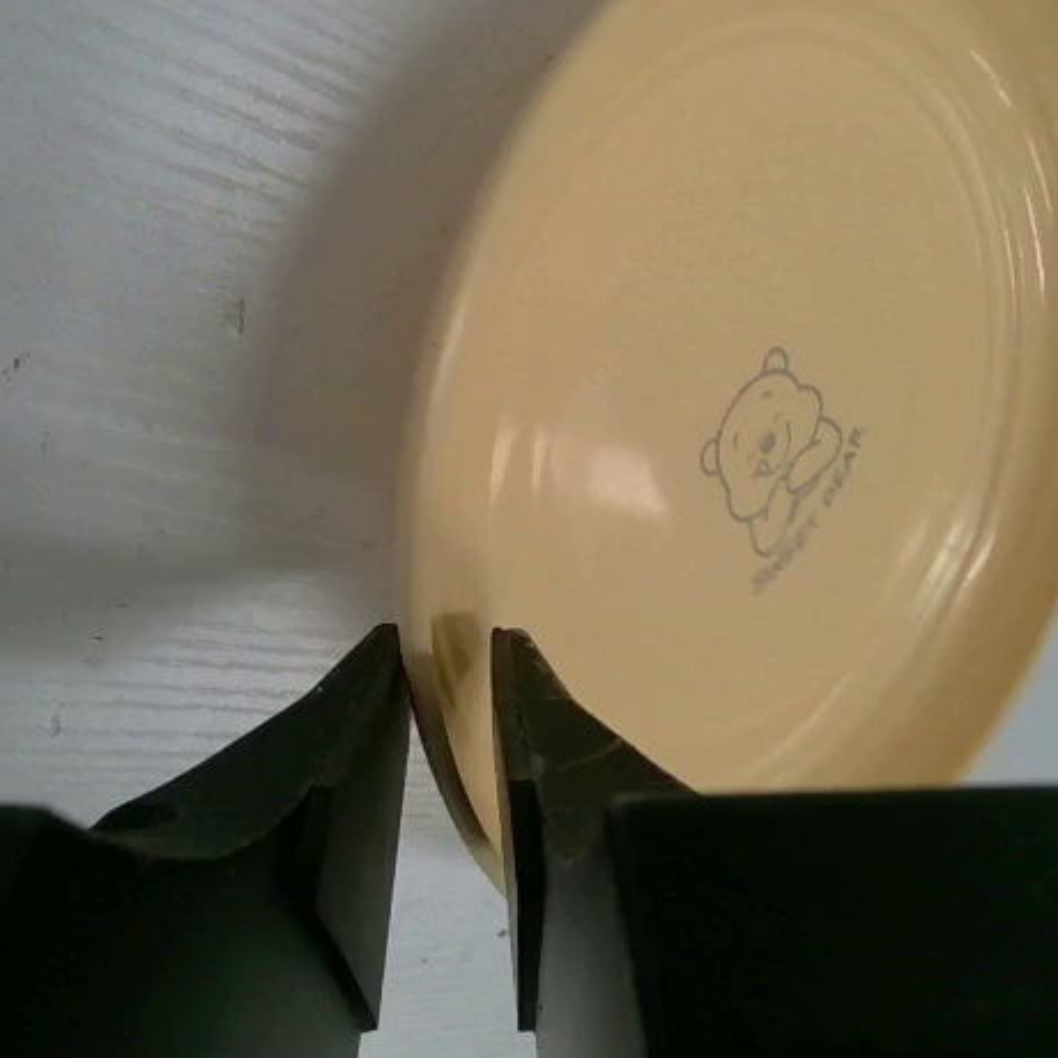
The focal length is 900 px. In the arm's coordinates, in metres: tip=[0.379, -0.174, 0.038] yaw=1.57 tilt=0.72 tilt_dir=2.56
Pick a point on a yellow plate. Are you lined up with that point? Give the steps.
Yellow plate: at (783, 339)
Where the gripper would land, going straight down: (439, 639)
Error right in the image ~ 0.078 m
Error up in the image ~ 0.045 m
Image right, in the arm's axes = (cos(yaw), sin(yaw)) = (cos(1.57), sin(1.57)) = (0.001, 1.000)
Image up, in the arm's axes = (-sin(yaw), cos(yaw)) = (-1.000, 0.001)
Move = error right * image right + error up * image up = 0.078 * (0.001, 1.000) + 0.045 * (-1.000, 0.001) = (-0.045, 0.078) m
Goal = tip + move = (0.379, -0.174) + (-0.045, 0.078) = (0.334, -0.096) m
Distance to move = sqrt((-0.045)**2 + 0.078**2) = 0.090 m
Lined up (within 0.02 m)? 0.090 >= 0.02, so no
